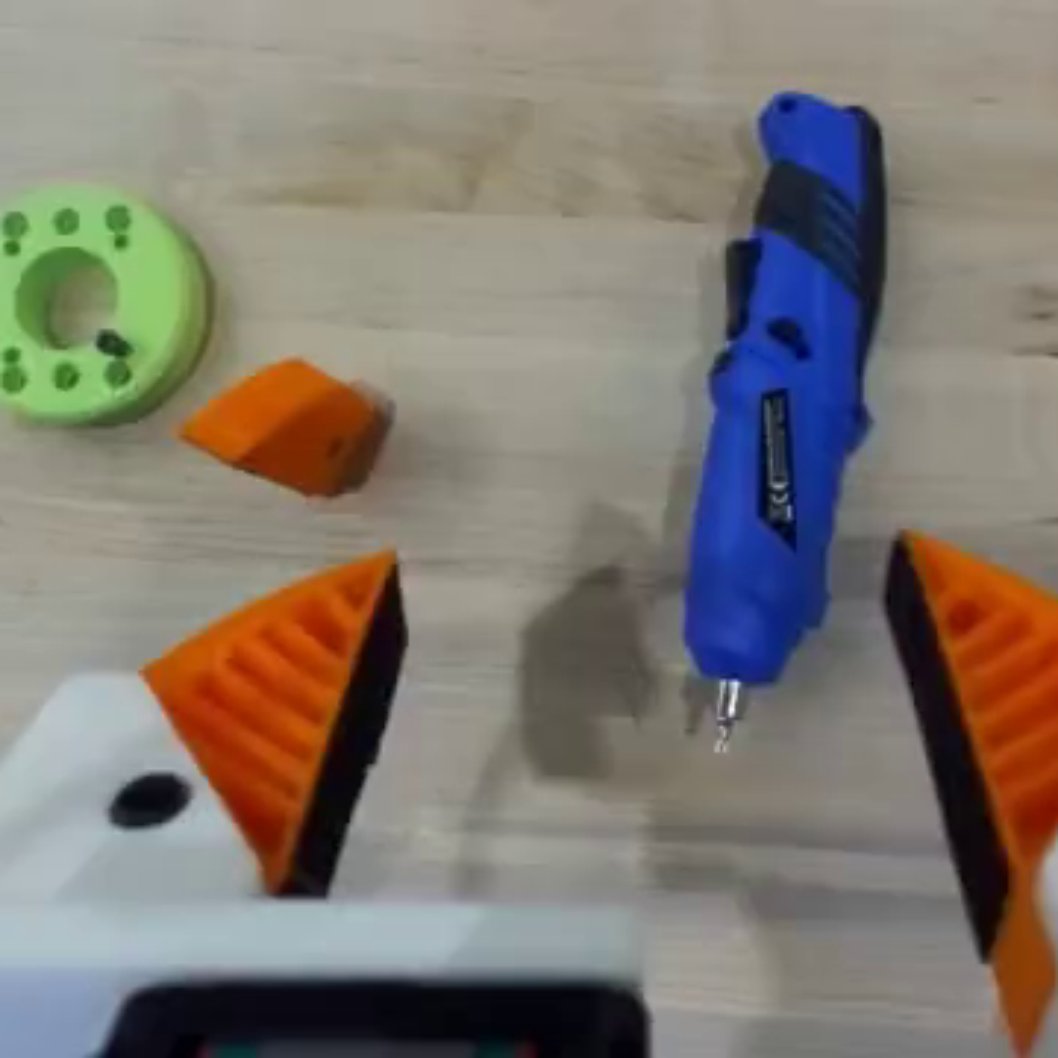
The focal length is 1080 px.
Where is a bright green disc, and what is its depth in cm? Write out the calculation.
Location: (89, 383)
Endpoints: (80, 186), (80, 424)
Span in the image = 424 - 186 = 238 px
Actual span ~ 8.8 cm
Distance = focal length * actual span / span in the image = 1080 * 8.8 / 238 = 39.9 cm
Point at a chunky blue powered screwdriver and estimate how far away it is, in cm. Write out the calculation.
Location: (806, 263)
Endpoints: (758, 684), (822, 100)
Span in the image = sqrt((822 - 758)**2 + (684 - 100)**2) = 587 px
Actual span ~ 20.0 cm
Distance = focal length * actual span / span in the image = 1080 * 20.0 / 587 = 36.8 cm
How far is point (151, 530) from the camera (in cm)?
39.8
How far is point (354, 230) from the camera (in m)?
0.408
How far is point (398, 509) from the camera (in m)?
0.396
